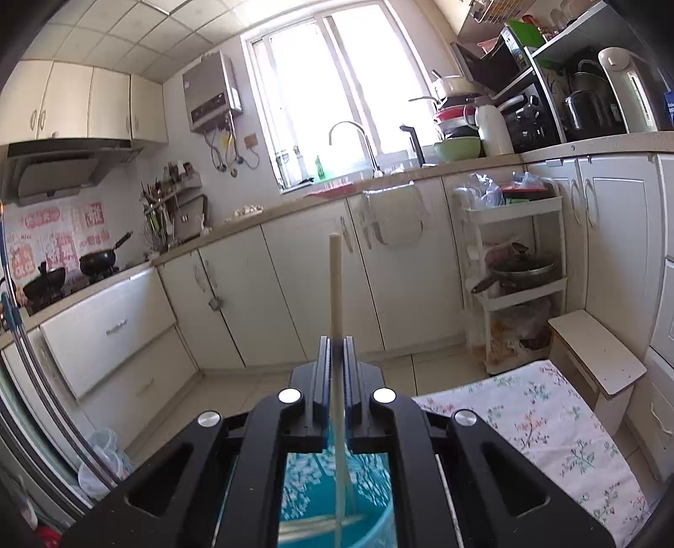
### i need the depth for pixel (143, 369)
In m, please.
approximately 0.95 metres

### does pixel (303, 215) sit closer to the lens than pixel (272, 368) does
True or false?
true

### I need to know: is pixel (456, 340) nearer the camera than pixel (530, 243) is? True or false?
false

